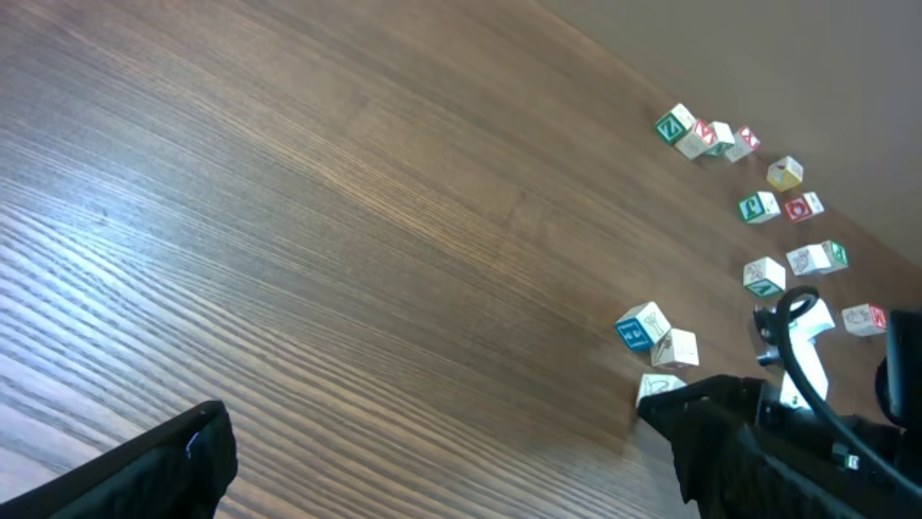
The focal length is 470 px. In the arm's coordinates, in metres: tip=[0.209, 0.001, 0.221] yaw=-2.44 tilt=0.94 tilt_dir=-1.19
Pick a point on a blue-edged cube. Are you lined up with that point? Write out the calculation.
Blue-edged cube: at (641, 326)
Going straight down, the gripper lands at: (313, 452)
Gap right in the image ≈ 0.257 m
Gap up in the image ≈ 0.105 m
Image right, in the arm's axes = (cos(yaw), sin(yaw)) = (cos(-2.44), sin(-2.44)) = (-0.764, -0.645)
Image up, in the arm's axes = (-sin(yaw), cos(yaw)) = (0.645, -0.764)
Move = gap right × image right + gap up × image up = 0.257 × (-0.764, -0.645) + 0.105 × (0.645, -0.764) = (-0.129, -0.246) m
Goal = tip + move = (0.209, 0.001) + (-0.129, -0.246) = (0.080, -0.245) m
Distance to move = √((-0.129)² + (-0.246)²) = 0.278 m
Lined up (within 0.02 m)? 0.278 ≥ 0.02, so no
